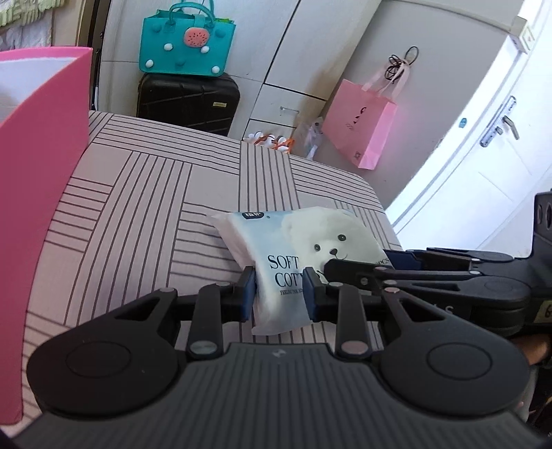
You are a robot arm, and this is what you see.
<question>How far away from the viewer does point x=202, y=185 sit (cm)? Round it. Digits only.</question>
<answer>25</answer>
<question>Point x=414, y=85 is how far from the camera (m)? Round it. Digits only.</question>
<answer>0.70</answer>
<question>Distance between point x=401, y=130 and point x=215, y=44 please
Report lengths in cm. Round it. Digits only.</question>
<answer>67</answer>
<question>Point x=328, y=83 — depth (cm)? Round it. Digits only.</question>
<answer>108</answer>
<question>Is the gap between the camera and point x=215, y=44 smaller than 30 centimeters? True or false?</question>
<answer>False</answer>
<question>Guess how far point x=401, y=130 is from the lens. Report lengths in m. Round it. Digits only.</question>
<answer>0.75</answer>
